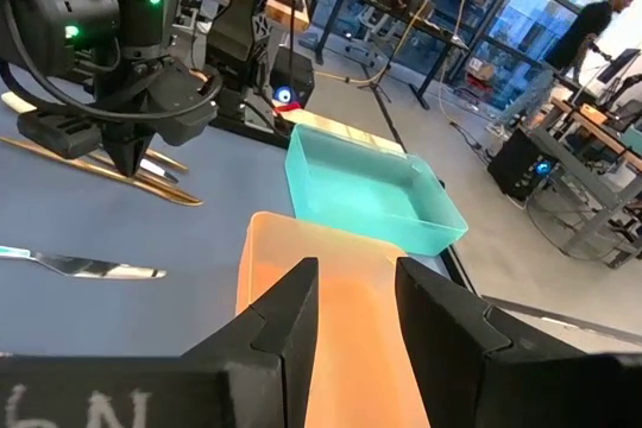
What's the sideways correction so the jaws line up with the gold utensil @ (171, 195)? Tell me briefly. For the gold utensil @ (171, 195): 7.6 inches to the left.
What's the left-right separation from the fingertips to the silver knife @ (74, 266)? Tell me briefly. Maybe 9.1 inches to the left.
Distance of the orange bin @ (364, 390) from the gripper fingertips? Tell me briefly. Roughly 11.6 inches.
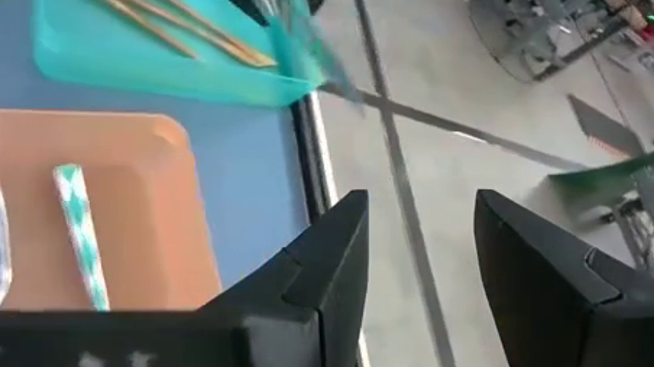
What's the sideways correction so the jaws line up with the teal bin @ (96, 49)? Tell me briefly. For the teal bin @ (96, 49): 9.3 inches to the left.
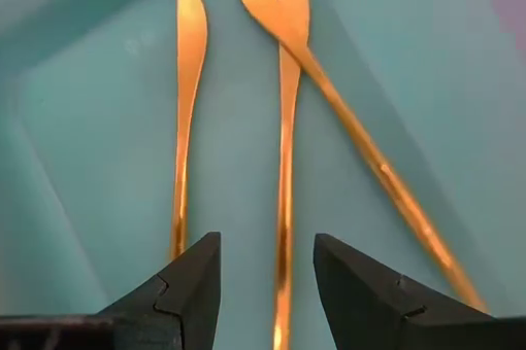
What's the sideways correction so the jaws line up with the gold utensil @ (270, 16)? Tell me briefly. For the gold utensil @ (270, 16): 0.2 inches to the right.
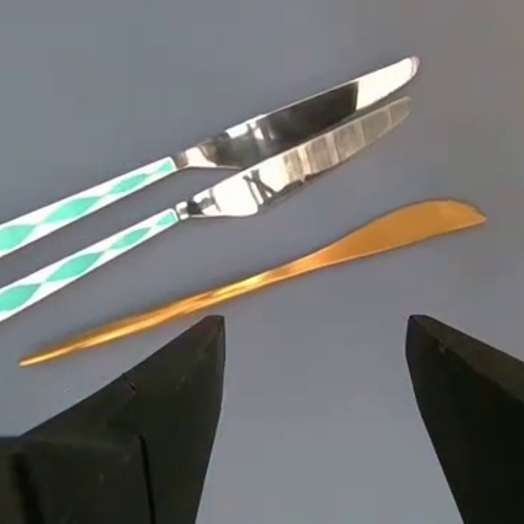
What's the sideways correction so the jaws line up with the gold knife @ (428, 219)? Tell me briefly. For the gold knife @ (428, 219): 2.0 inches to the right.
